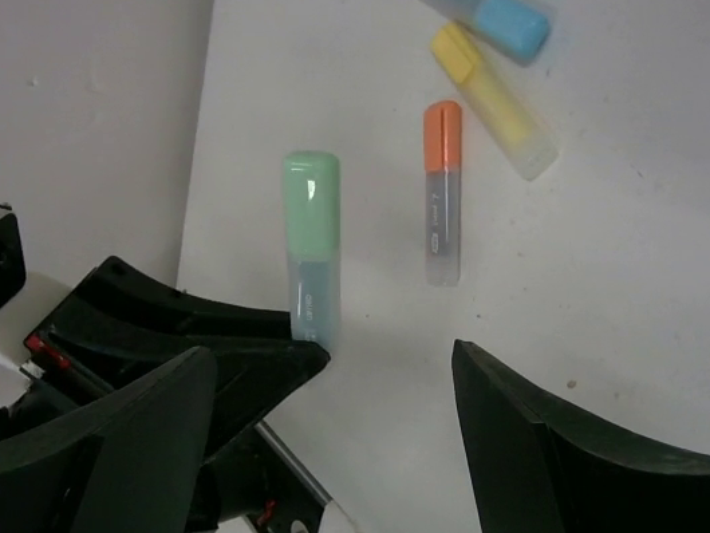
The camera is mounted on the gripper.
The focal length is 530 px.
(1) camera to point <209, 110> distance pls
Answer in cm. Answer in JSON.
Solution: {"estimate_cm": 61.7}
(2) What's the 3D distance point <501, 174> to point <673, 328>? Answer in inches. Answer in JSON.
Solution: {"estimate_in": 5.0}
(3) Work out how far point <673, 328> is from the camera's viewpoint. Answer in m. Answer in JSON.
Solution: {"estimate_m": 0.247}
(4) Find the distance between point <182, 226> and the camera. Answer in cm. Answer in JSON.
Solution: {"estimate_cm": 72.1}
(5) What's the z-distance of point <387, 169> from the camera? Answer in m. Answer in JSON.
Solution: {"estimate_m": 0.394}
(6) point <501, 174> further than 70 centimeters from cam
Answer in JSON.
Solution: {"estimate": false}
